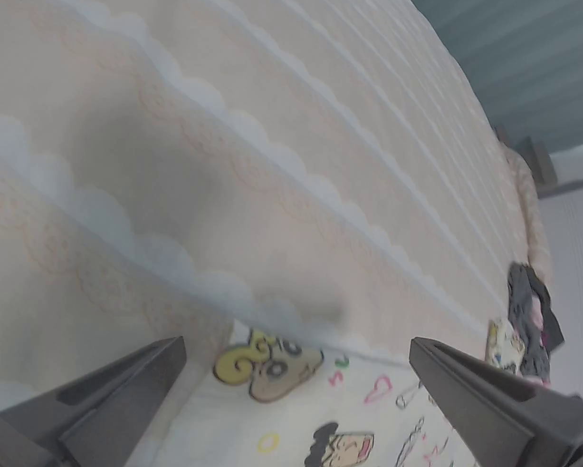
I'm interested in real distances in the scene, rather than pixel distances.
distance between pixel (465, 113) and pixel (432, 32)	33.7 cm
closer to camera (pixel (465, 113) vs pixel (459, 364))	Pixel (459, 364)
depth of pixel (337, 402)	12.4 cm
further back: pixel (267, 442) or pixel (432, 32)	Pixel (432, 32)
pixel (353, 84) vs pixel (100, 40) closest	Pixel (100, 40)
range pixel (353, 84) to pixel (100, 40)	19.2 cm
